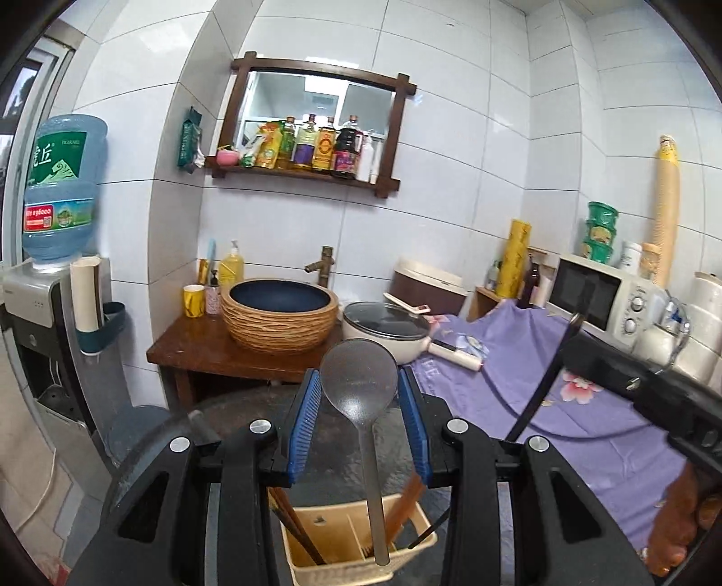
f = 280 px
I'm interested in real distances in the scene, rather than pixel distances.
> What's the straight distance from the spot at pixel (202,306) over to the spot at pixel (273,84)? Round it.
About 94 centimeters
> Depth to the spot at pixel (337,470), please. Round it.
About 43 centimeters
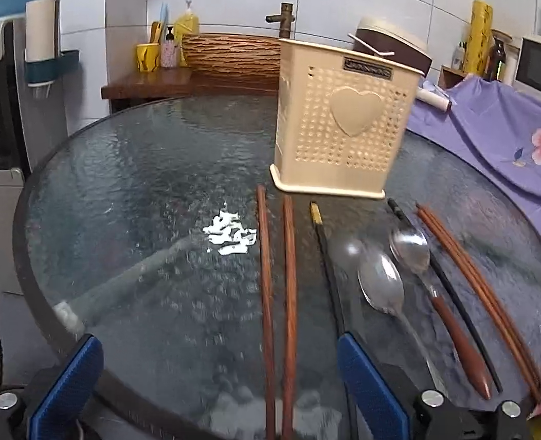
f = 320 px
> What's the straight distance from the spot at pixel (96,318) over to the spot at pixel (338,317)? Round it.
About 16 centimeters
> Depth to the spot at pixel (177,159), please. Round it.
About 37 centimeters
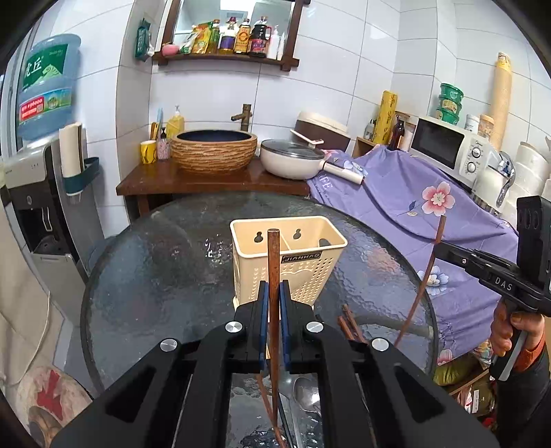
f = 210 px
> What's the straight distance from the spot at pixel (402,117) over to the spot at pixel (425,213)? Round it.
About 65 centimeters
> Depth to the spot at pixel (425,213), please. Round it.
About 72 centimeters
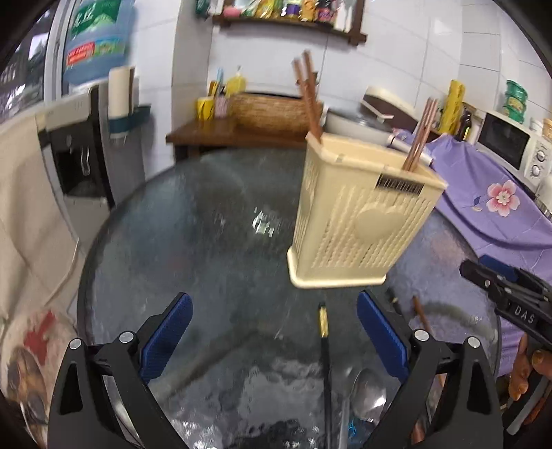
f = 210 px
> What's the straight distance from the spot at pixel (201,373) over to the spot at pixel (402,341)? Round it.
About 17 centimeters
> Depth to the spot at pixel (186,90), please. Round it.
About 70 centimeters
